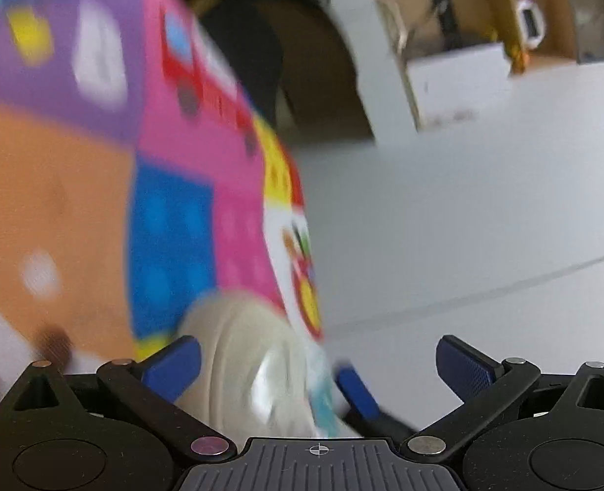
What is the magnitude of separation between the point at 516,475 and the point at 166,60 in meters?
0.222

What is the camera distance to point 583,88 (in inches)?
38.44

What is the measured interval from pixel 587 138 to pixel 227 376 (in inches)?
45.33

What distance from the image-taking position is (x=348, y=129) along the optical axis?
4.524ft

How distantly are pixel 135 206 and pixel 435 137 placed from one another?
1141 mm

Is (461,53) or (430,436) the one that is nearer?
(430,436)

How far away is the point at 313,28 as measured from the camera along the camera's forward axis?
1.302 meters

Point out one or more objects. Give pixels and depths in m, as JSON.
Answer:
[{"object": "play mat", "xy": [71, 200], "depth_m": 0.119}, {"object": "shoe", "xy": [248, 363], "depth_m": 0.171}]

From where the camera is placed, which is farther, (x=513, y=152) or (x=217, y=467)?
(x=513, y=152)

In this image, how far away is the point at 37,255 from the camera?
0.340 feet

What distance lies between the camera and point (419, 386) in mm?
594

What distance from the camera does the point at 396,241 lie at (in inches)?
34.19

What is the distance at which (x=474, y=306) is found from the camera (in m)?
0.649

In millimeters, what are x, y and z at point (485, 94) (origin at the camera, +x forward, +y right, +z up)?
(1159, 674, 565)

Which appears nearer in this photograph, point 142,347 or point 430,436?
point 430,436

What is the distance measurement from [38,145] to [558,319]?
2.389 ft

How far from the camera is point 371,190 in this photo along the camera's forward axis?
1.054 metres

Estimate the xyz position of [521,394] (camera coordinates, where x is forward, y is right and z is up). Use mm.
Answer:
(71, 52, -35)
